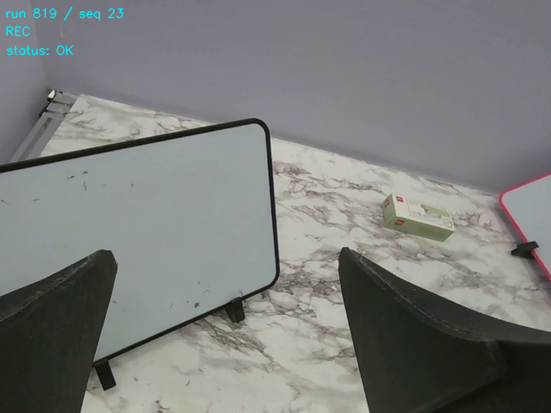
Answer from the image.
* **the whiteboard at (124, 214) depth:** 33.9 cm
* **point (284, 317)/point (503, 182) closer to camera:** point (284, 317)
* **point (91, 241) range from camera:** 32.7 cm
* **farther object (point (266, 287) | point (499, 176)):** point (499, 176)
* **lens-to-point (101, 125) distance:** 60.8 cm
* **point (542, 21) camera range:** 57.9 cm
